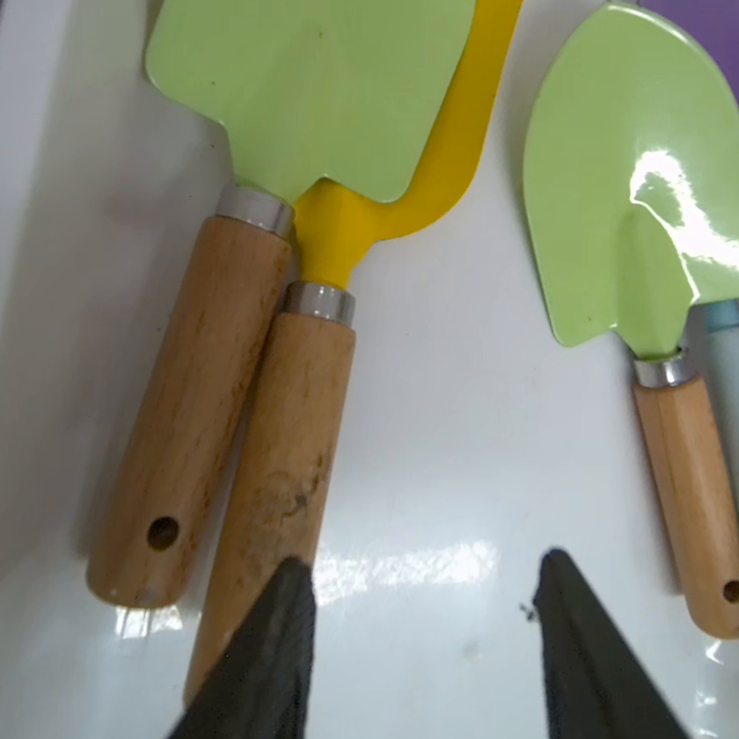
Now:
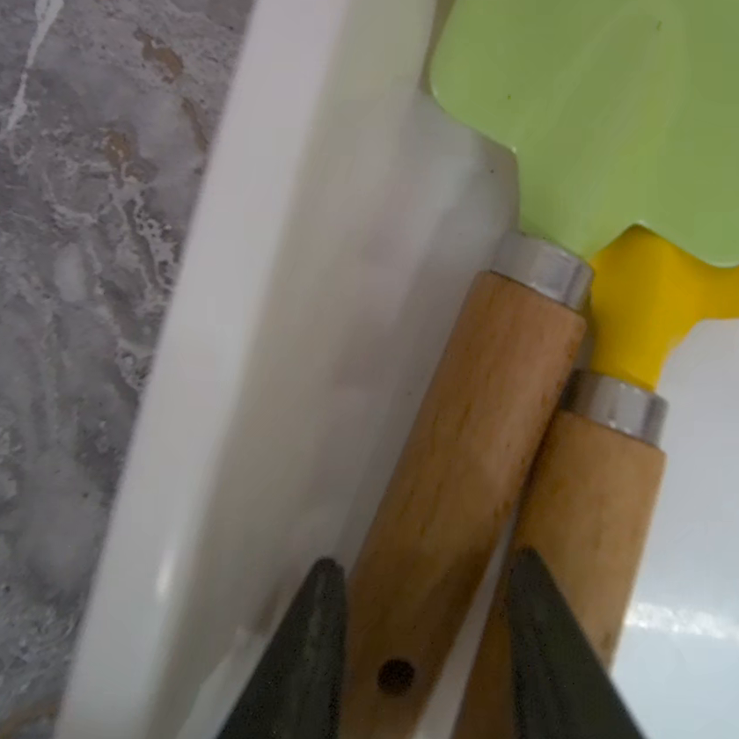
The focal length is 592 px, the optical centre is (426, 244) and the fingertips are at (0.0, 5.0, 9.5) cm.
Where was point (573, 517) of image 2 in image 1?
[289, 381]
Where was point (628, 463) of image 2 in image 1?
[325, 337]
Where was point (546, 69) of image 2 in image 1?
[237, 62]
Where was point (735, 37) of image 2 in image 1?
[364, 41]
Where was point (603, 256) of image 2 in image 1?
[301, 201]
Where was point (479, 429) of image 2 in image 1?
[213, 328]
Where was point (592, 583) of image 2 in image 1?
[305, 423]
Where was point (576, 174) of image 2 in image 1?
[274, 140]
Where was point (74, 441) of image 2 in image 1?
out of view
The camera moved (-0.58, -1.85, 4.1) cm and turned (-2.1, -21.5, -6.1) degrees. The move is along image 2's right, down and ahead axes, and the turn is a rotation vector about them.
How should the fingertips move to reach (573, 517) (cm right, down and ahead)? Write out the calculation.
Match in image 1: (289, 381)
Lens distortion: small
Corrected for the turn = (289, 381) rotated by (2.1, 21.5, 6.1) degrees = (502, 353)
Disparity in y = 353 - 517 = -164 px
Pixels from centre = 353 - 244 = 109 px
Depth = (focal length × move down - pixels from centre × move ahead) / disparity = (592 × (-1.85) - 109 × 4.1) / (-164) = (-1095.2 - 446.9) / (-164) = -1542.1 / (-164) = 9.4 cm
Right of the camera ≈ 2.4 cm
Down from the camera ≈ 4.1 cm
Offset = (right, down, depth) - fingertips = (2.4, 4.1, 9.4) - (0.0, 5.0, 9.5) = (2.4, -0.9, -0.1) cm
Between the fingers? maybe
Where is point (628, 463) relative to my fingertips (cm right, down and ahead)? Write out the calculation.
Match in image 1: (325, 337)
Lens distortion: small
Corrected for the turn = (325, 337) rotated by (2.1, 21.5, 6.1) degrees = (541, 316)
Disparity in y = 316 - 463 = -147 px
Pixels from centre = 316 - 244 = 72 px
Depth = (focal length × move down - pixels from centre × move ahead) / disparity = (592 × (-1.85) - 72 × 4.1) / (-147) = (-1095.2 - 295.2) / (-147) = -1390.4 / (-147) = 9.5 cm
Right of the camera ≈ 3.3 cm
Down from the camera ≈ 3.3 cm
Offset = (right, down, depth) - fingertips = (3.3, 3.3, 9.5) - (0.0, 5.0, 9.5) = (3.3, -1.7, 0.0) cm
Between the fingers? maybe
